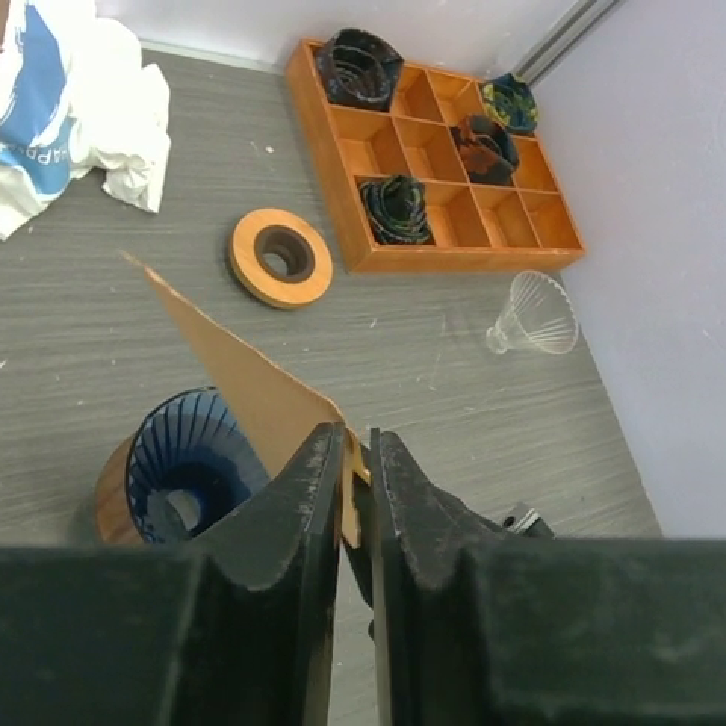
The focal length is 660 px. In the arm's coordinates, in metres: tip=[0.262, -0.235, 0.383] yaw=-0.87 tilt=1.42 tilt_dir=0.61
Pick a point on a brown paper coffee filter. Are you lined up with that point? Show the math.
Brown paper coffee filter: pixel (279, 409)
Going straight down, the gripper lands at: (59, 635)
Gap right in the picture ≈ 0.002 m
Gap up in the picture ≈ 0.029 m
Picture right, in the arm's axes = (cos(yaw), sin(yaw)) = (cos(-0.87), sin(-0.87)) = (0.645, -0.764)
Picture up, in the arm's axes = (-sin(yaw), cos(yaw)) = (0.764, 0.645)
Move = gap right × picture right + gap up × picture up = 0.002 × (0.645, -0.764) + 0.029 × (0.764, 0.645) = (0.023, 0.017) m
New position = tip + move = (0.262, -0.235) + (0.023, 0.017) = (0.285, -0.218) m
Distance to move = √(0.023² + 0.017²) = 0.029 m
Lined up (within 0.02 m)? 0.029 ≥ 0.02, so no
